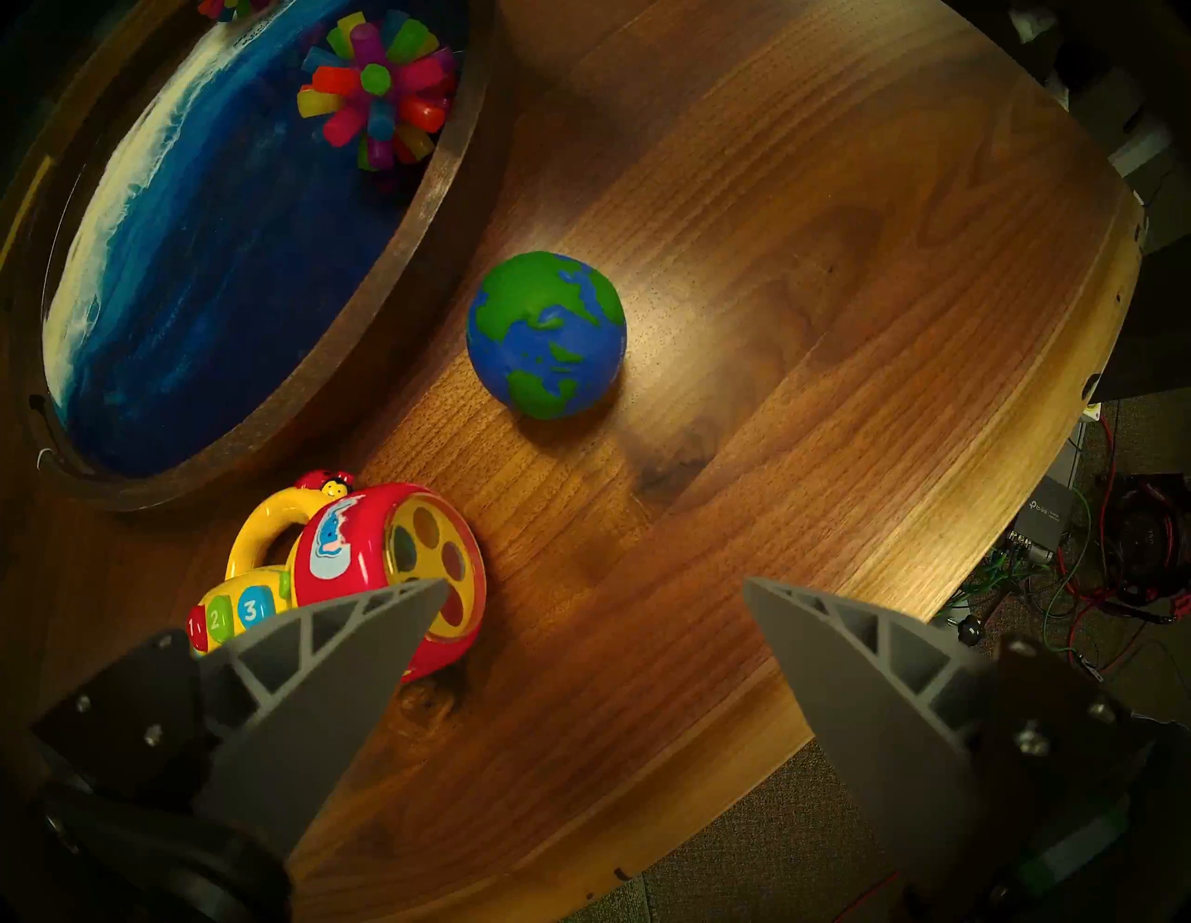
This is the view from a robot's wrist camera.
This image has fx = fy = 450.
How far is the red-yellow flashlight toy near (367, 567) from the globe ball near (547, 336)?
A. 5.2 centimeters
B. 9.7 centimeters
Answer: B
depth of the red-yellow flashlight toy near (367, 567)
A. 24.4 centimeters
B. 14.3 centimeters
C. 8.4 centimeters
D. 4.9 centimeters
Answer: B
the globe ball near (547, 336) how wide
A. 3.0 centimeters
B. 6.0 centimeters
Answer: B
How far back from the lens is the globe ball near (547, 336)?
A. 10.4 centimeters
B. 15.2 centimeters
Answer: B
